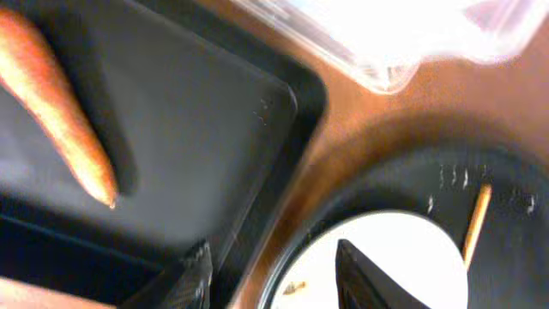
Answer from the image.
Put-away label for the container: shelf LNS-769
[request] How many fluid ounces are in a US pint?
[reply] 16 fluid ounces
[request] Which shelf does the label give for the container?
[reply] The label gives shelf LNS-769.
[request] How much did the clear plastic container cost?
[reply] The photo can't tell us what the container cost.
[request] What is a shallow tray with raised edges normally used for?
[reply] It is normally used for holding or carrying things together.
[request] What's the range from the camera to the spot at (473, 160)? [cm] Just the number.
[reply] 25.8
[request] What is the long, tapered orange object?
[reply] It looks like a carrot.
